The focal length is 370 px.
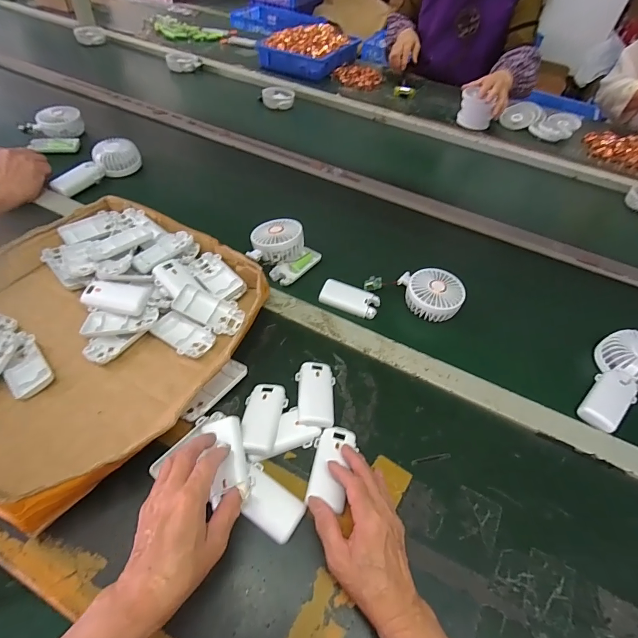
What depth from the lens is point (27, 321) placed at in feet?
1.68

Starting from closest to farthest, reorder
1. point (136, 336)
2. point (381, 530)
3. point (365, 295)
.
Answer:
1. point (381, 530)
2. point (136, 336)
3. point (365, 295)

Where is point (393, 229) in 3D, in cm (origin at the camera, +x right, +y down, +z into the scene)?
(15.7, -18.8, 78.0)

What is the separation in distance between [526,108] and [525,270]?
2.053 ft

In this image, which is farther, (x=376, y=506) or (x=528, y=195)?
(x=528, y=195)

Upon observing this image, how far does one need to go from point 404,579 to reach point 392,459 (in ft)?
0.43

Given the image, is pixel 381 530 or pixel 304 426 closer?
pixel 381 530

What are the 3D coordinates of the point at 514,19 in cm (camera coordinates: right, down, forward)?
(57.8, -88.4, 109.4)

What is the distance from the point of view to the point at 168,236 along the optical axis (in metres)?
0.60

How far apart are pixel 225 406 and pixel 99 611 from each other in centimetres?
22.5

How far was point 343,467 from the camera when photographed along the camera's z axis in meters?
0.40

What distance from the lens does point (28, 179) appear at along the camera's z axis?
0.66 meters

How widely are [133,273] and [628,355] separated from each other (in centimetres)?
72.7

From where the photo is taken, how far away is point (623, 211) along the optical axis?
0.87m

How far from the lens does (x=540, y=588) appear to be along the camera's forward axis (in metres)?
0.38

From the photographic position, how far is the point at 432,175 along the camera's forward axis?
43.48 inches

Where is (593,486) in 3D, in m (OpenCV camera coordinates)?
(0.328, 0.201, 0.443)

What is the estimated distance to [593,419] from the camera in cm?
48.8

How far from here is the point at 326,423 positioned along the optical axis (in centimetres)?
45.3

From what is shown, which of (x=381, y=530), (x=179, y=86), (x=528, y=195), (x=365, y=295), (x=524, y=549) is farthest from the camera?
(x=179, y=86)

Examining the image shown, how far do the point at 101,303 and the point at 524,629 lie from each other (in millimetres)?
615

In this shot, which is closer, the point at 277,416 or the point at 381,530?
the point at 381,530

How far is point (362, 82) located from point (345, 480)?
120.2 centimetres
